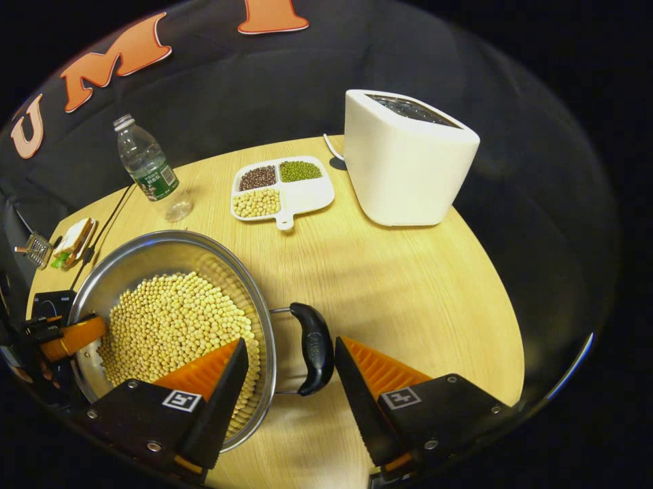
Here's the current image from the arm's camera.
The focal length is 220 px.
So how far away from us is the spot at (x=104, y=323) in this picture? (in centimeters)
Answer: 16.2
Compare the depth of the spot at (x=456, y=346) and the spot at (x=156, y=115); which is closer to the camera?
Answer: spot at (x=456, y=346)
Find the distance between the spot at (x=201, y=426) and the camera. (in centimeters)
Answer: 4.3
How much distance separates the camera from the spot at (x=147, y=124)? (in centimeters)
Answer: 38.6
